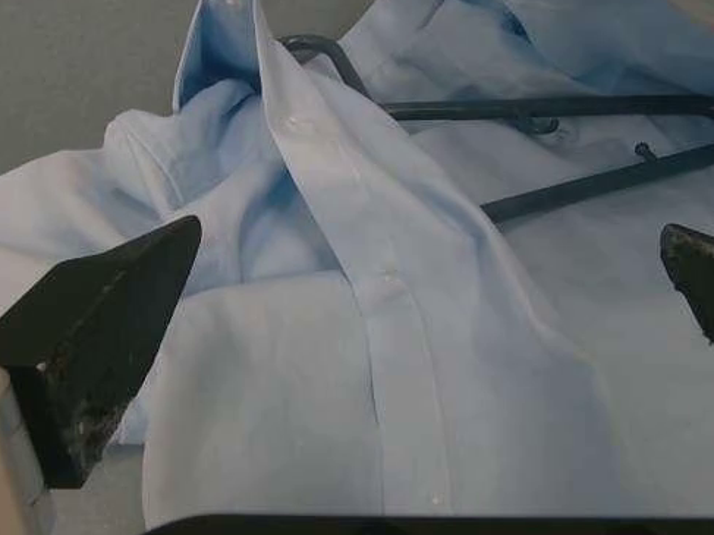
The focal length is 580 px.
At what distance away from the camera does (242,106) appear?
230 millimetres

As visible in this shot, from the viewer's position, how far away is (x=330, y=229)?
0.176 meters

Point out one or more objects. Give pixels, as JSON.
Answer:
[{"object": "dark clothes hanger", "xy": [565, 109]}]

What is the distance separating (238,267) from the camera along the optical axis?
199 millimetres

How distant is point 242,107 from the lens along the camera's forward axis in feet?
0.755
